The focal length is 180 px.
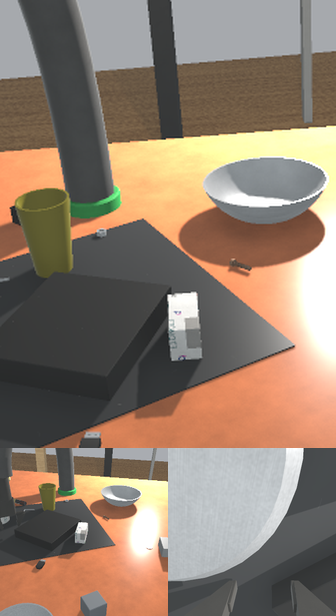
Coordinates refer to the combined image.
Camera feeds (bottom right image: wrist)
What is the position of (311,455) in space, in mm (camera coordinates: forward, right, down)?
(133, 45, -58)

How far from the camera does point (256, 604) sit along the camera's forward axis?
21.0 cm

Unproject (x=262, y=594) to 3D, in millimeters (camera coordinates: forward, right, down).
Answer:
(202, 12, 70)

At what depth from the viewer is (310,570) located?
17.2cm

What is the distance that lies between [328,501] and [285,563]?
74mm

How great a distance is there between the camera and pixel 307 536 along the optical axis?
0.164 meters

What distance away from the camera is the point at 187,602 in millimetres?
217

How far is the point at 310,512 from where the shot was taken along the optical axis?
153mm

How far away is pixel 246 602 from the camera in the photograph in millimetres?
209

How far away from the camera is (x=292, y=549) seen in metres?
0.172

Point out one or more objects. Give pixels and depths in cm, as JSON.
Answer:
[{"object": "can", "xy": [209, 496], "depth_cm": 4.0}]

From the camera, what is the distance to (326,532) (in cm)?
16.0
